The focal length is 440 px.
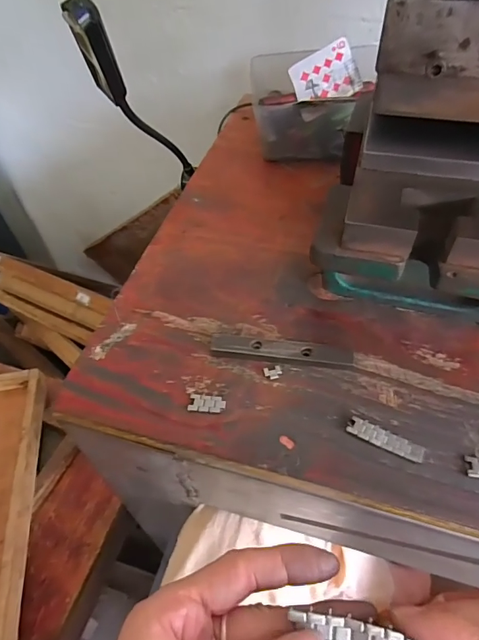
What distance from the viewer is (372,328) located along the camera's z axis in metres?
0.333

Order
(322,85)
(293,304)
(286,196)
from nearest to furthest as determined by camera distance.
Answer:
(293,304) < (286,196) < (322,85)

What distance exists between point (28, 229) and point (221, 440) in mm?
856

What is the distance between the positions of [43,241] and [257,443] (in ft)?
2.930

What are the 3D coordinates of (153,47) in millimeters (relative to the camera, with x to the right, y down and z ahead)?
(-125, -393, 631)

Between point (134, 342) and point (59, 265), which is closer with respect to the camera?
point (134, 342)

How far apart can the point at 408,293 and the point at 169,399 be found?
195mm

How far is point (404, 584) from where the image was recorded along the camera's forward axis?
57.7 centimetres

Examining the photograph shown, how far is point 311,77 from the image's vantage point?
477 millimetres

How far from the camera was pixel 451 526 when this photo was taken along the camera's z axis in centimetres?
24.8

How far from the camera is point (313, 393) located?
0.982 ft

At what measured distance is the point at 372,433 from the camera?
0.902 ft

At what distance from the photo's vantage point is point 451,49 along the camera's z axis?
233 mm

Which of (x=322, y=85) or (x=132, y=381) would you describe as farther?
(x=322, y=85)

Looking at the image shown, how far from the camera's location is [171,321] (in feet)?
1.137

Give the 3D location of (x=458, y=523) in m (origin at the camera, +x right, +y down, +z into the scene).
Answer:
(0.123, 0.114, 0.246)

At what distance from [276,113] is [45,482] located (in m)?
0.462

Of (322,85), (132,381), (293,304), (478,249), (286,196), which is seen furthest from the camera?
(322,85)

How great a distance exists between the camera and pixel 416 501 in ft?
0.828

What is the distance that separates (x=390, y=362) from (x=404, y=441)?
0.061 metres

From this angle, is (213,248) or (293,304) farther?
(213,248)

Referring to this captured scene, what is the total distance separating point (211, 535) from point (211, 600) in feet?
0.670

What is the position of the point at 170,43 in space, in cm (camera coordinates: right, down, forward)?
(-9.8, -39.3, 62.3)
